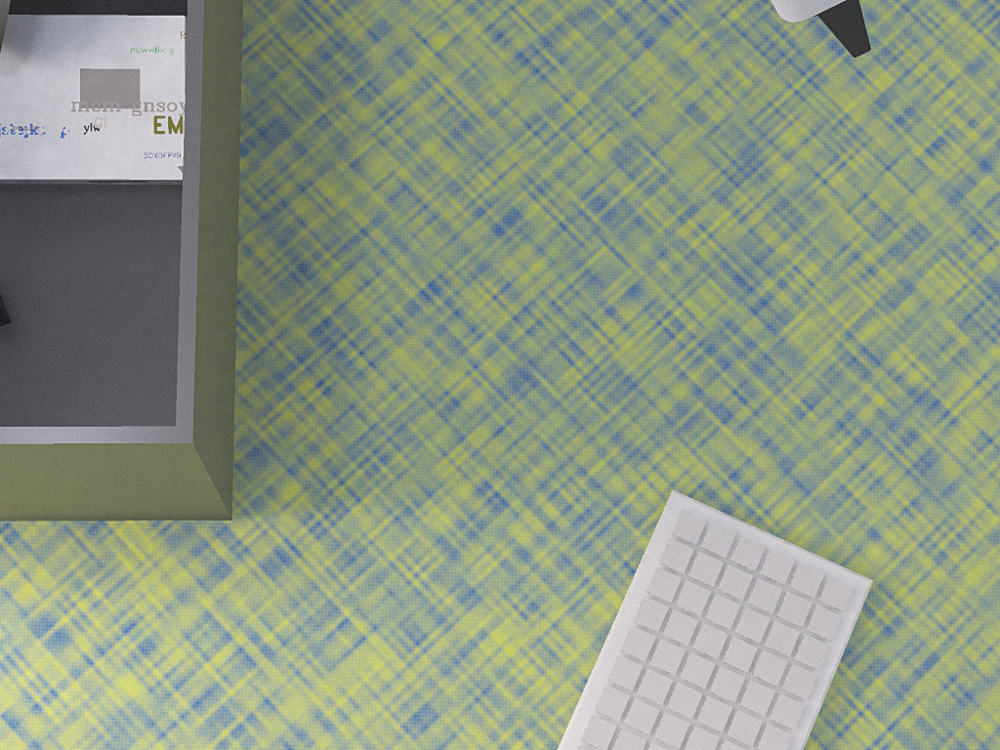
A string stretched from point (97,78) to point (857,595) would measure 1.8 ft.
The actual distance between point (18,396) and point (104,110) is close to 0.6 ft.
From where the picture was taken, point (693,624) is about 4.0 ft away.
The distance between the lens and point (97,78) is 4.0 ft.
